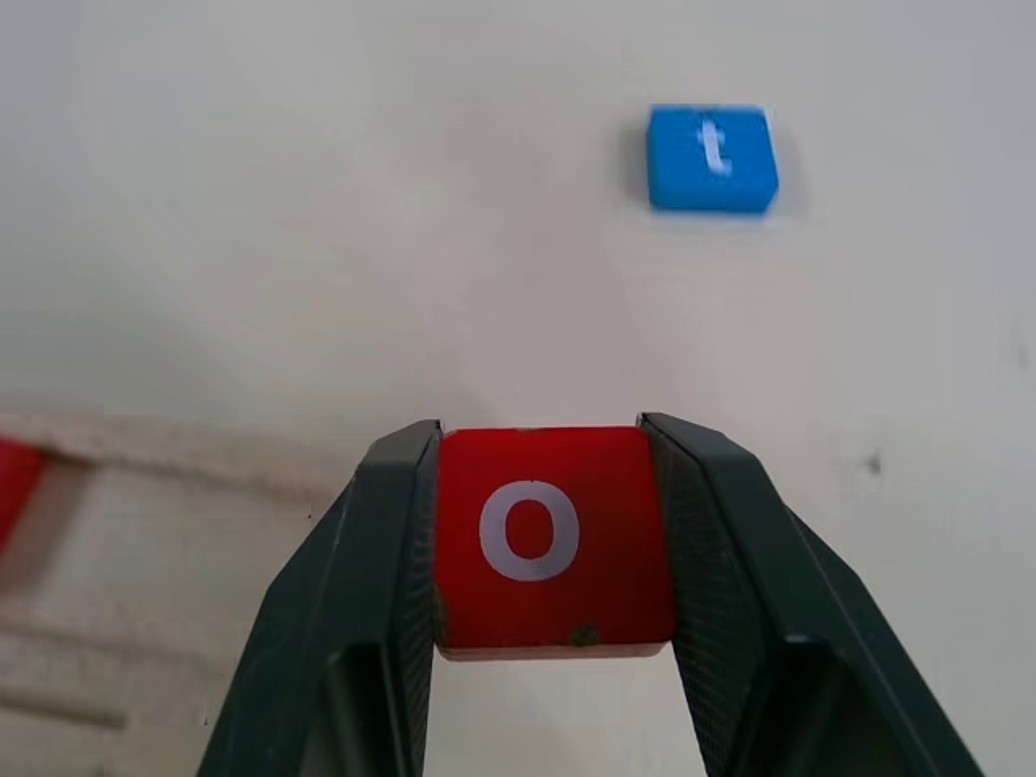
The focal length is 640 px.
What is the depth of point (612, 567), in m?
0.087
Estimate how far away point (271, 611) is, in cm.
6.3
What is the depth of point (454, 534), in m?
0.091
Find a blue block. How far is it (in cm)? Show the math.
Location: (709, 154)
Edges: (647, 157), (773, 160)
Span in the image = √((773 − 647)² + (160 − 157)²) = 126 px
True span ≈ 3.3 cm
Distance = focal length × true span ÷ span in the image = 640 × 3.3 ÷ 126 = 16.8 cm
